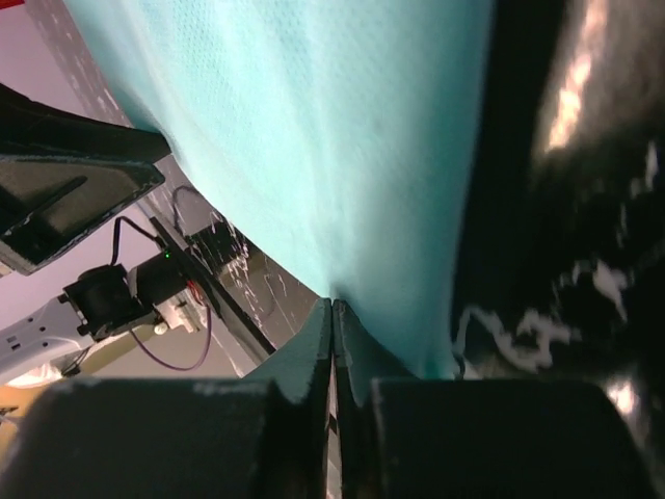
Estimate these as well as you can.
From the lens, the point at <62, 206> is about 8.4 in away.
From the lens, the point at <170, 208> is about 16.8 in away.
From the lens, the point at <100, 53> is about 8.5 in away.
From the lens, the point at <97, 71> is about 13.6 in away.
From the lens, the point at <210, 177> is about 7.1 in away.
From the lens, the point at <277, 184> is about 5.0 in away.
